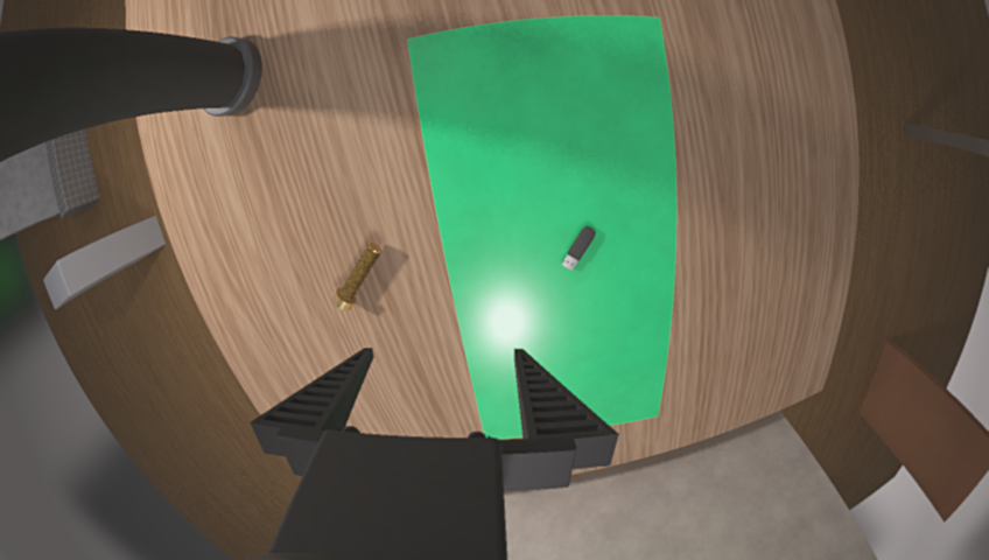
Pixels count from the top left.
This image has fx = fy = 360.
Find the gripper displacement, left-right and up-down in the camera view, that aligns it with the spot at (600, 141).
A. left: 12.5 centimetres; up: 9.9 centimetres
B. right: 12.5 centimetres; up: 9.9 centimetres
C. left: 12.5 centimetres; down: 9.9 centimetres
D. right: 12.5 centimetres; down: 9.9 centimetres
B.
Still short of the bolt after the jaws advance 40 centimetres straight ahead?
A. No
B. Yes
A.
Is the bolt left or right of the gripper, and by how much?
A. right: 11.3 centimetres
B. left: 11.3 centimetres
B.
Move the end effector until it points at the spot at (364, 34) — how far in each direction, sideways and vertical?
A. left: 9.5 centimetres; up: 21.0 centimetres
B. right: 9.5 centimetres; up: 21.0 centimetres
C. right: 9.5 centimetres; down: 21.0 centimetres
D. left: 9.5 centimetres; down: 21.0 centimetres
A.
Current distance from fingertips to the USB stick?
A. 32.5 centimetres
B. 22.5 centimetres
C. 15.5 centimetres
B.
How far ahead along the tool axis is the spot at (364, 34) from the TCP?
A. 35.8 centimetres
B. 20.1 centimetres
B.
